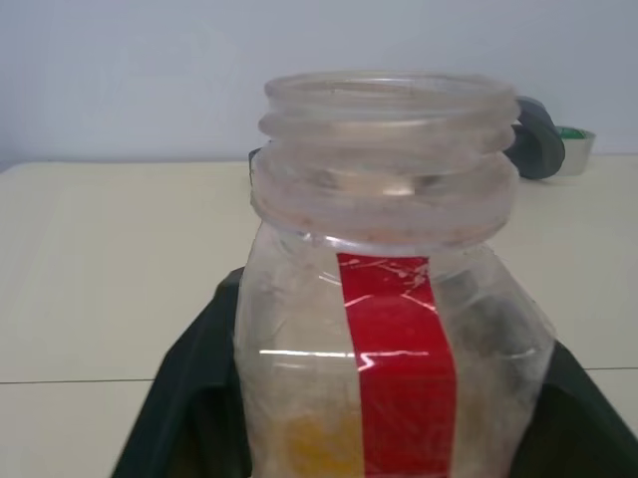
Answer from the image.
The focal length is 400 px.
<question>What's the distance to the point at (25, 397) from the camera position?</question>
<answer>0.198 meters</answer>
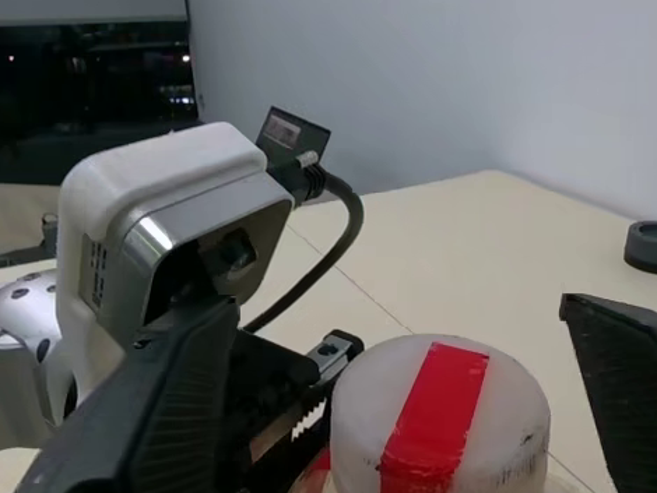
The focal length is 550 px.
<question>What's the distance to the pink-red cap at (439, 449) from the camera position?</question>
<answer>0.082 meters</answer>
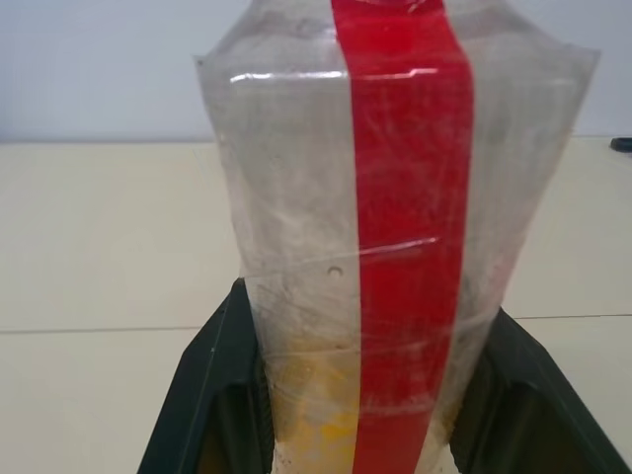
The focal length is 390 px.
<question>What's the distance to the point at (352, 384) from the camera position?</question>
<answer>0.062 meters</answer>
